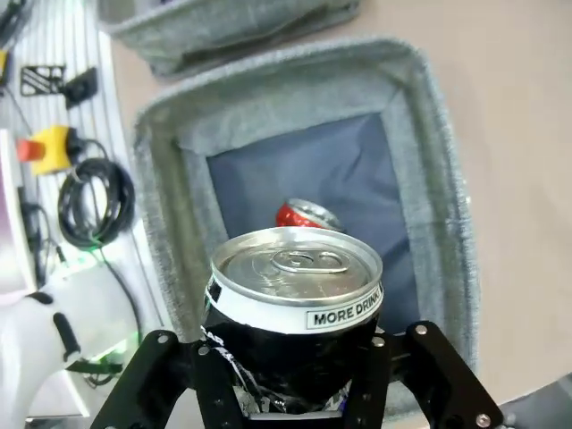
### How far is the spot at (85, 384) to the spot at (303, 207) in inches? A rough figure will do. Reply in plain English.
That's roughly 24 inches.

### How far away from the viewer does the spot at (408, 316) sit in inches? A rough figure will do. Reply in plain English.
I'd estimate 11 inches.

### Could you work out the distance between the spot at (523, 282) and the spot at (96, 326) in inches? A rough figure will do. Reply in plain English.
Best guess: 22 inches.

### Let me check the distance from the spot at (452, 144) to the spot at (292, 296). (Unit: inches) A rough figure will do. Reply in plain English.
I'd say 6 inches.

### How far off is the spot at (523, 282) from whoever took this picture in inches? A rough figure will do. Reply in plain English.
Estimated at 10 inches.

